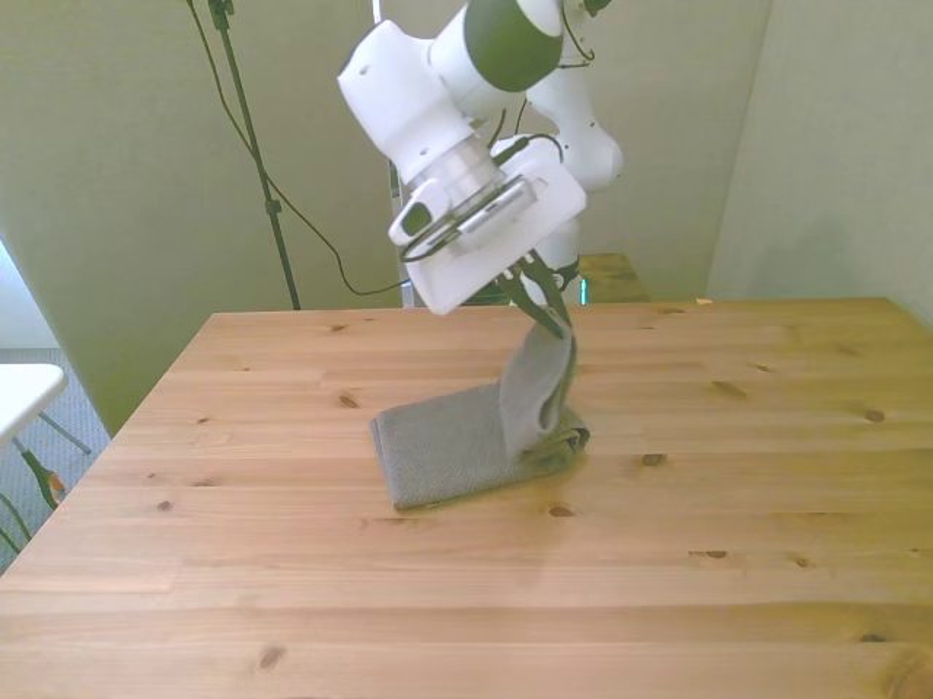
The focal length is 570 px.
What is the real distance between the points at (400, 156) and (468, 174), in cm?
6.8
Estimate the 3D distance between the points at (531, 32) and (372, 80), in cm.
14.7
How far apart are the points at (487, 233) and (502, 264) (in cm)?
3.9
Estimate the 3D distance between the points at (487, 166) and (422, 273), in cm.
12.2
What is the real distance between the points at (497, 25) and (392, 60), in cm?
9.8
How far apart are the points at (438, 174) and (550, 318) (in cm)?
19.4
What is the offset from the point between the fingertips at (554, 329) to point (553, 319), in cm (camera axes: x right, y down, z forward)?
-0.4, -1.1, -1.4
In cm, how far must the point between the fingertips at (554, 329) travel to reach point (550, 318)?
1.9
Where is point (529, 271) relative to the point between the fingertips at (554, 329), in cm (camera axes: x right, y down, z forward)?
-3.1, -6.1, -2.9
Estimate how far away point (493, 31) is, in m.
0.50
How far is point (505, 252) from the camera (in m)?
0.59
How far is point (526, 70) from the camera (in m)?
0.52
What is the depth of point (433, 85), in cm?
53.3
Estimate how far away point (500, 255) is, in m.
0.59
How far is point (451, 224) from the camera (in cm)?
57.2
